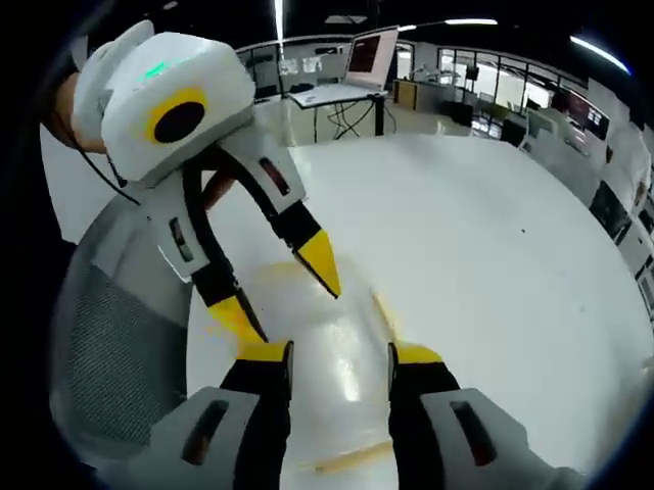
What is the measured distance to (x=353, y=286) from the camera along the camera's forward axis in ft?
0.88

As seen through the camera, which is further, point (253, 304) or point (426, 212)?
point (426, 212)

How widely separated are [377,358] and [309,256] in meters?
0.14

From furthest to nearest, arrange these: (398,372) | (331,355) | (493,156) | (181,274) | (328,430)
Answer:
(493,156) → (331,355) → (328,430) → (181,274) → (398,372)

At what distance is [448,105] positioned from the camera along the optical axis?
353.6cm

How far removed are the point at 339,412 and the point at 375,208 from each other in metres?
0.31

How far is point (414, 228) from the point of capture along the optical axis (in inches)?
13.03

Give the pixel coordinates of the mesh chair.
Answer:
[119,352]

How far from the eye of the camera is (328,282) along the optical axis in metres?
0.14

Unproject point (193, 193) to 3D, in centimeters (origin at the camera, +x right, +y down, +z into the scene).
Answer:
(-8.4, -3.3, 10.6)

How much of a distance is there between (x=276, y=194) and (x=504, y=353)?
296 mm

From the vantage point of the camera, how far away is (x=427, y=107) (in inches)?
142.83

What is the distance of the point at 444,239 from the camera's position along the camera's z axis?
312 millimetres

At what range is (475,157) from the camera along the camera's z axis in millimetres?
541

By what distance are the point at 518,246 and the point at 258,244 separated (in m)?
0.46

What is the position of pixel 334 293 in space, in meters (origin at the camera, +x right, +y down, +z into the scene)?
(0.000, 0.031, 0.147)

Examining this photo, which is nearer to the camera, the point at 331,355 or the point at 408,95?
the point at 331,355

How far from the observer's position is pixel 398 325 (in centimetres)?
22.8
